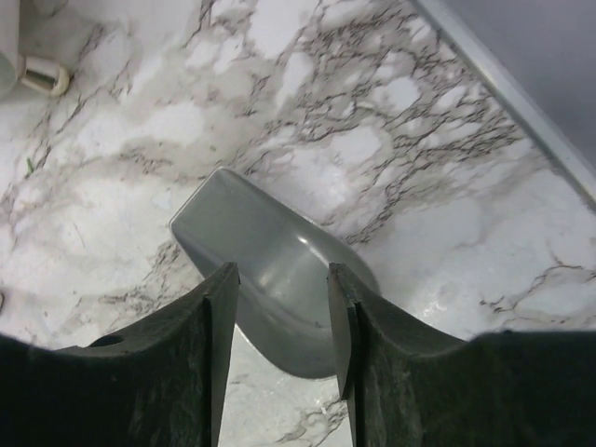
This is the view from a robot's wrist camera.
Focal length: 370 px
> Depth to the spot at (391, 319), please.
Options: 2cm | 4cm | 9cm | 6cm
9cm
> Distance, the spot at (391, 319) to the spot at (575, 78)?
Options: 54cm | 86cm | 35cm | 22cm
22cm
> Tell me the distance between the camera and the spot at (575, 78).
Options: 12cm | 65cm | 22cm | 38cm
22cm
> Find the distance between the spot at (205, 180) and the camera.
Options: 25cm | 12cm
25cm
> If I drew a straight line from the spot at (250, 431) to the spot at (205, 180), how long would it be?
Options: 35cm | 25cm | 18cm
18cm
